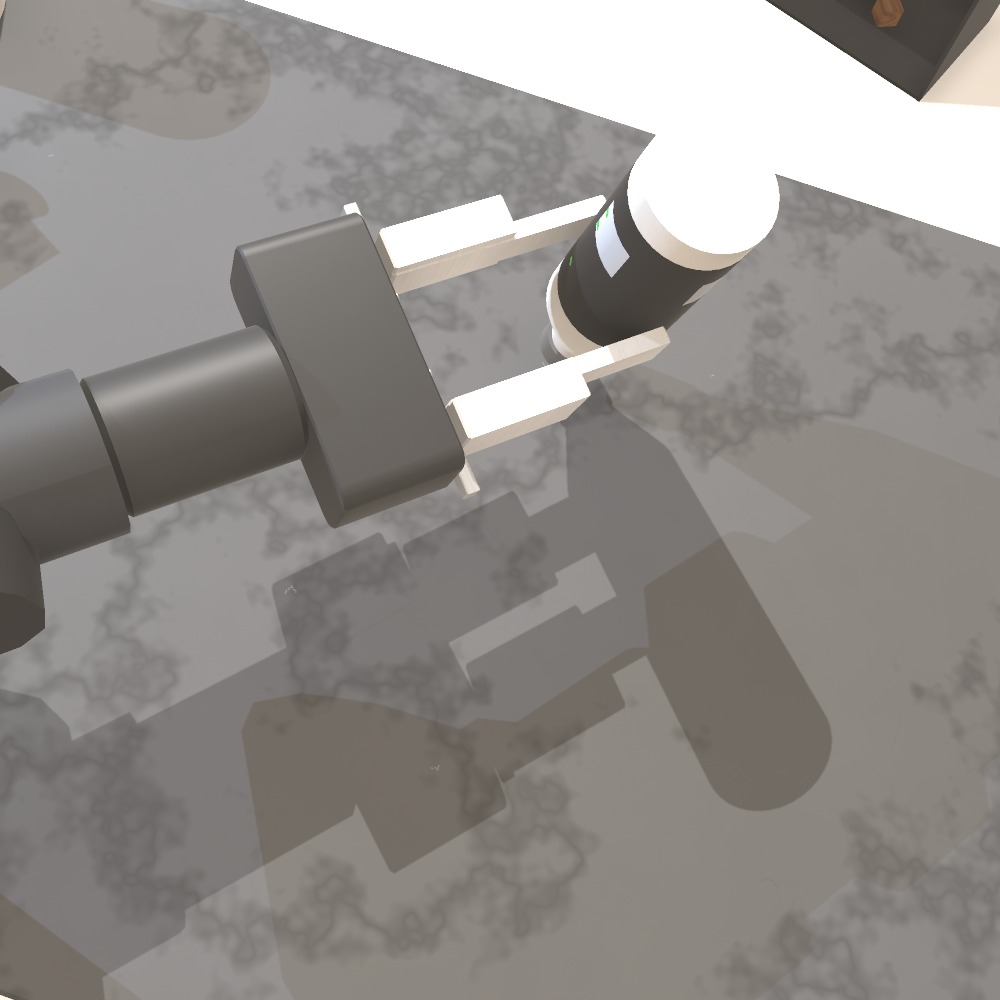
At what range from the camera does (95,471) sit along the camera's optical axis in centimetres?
45.1

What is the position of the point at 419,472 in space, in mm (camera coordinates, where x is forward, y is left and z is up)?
(492, 31, 11)

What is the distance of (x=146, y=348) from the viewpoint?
0.637 metres

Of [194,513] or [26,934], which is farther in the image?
[194,513]

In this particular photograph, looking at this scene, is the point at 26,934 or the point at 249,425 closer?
the point at 249,425

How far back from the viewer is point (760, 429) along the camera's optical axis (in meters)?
0.656

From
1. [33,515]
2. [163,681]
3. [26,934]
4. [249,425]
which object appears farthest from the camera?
[163,681]

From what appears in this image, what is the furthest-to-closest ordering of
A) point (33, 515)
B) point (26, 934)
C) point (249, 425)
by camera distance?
point (26, 934) > point (249, 425) > point (33, 515)

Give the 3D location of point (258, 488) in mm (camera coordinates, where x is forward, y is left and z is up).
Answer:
(614, 117, 6)

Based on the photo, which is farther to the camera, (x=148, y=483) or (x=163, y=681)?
(x=163, y=681)

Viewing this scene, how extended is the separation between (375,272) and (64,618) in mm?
220

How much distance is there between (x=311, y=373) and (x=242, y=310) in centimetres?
6.0

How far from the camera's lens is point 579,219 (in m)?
0.550

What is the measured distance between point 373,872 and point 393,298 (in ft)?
0.804

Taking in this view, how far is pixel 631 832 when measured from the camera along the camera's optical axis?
56.7cm

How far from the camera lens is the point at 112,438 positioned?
457mm

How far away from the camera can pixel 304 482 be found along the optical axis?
0.617 m

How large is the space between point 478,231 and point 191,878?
299 mm

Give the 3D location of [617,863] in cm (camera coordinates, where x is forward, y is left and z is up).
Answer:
(56.1, -5.2, -16.0)

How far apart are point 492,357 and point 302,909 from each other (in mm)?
285

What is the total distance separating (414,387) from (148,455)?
10.5 centimetres

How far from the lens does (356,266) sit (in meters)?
0.504

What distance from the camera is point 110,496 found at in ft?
1.499
